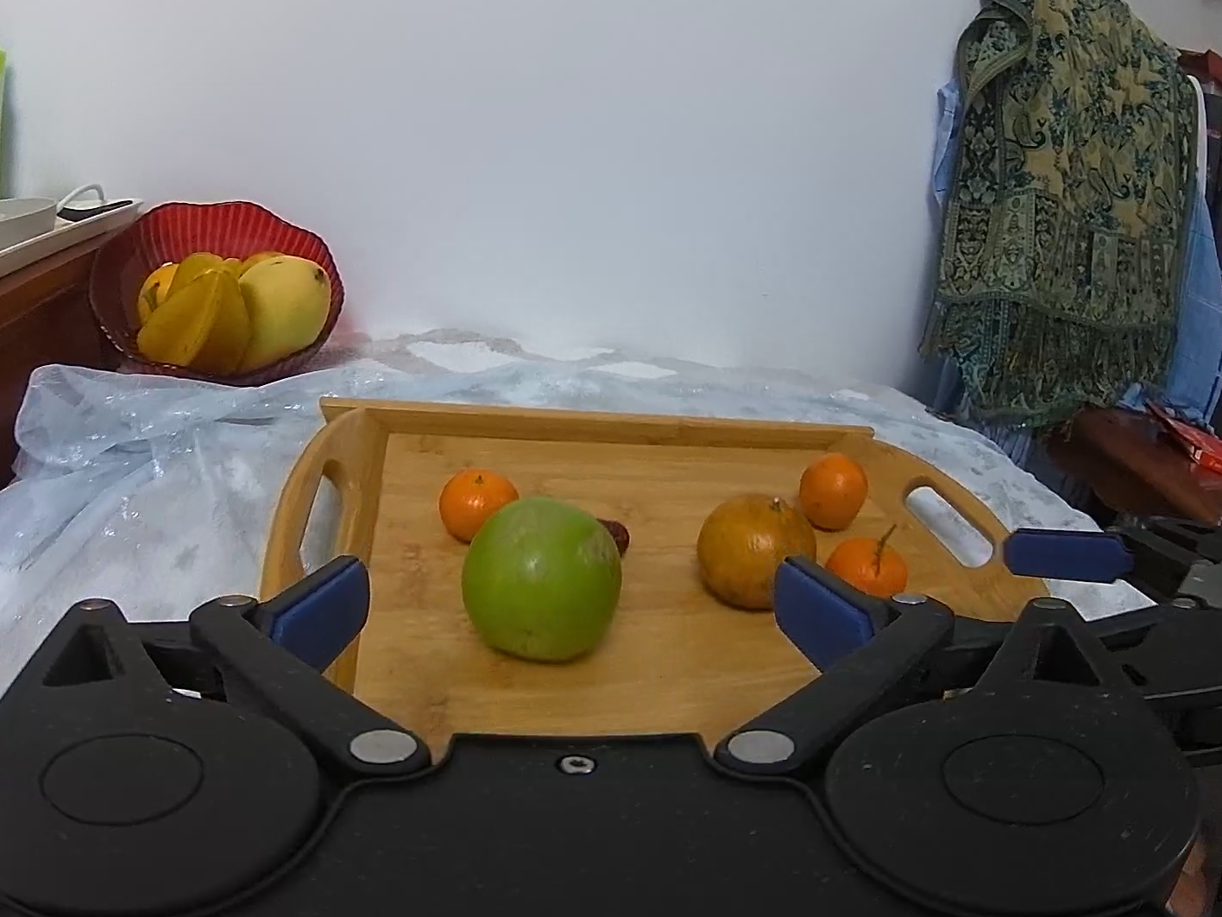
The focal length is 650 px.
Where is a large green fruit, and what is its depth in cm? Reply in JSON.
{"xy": [543, 591], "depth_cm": 20.8}
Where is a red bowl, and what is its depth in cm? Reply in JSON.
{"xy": [222, 232], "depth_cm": 51.7}
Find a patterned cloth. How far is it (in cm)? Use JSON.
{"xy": [1072, 189], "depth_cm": 61.7}
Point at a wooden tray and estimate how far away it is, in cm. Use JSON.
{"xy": [666, 431], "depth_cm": 41.2}
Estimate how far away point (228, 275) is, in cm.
37.5
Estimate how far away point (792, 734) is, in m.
0.062
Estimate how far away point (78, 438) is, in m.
0.303
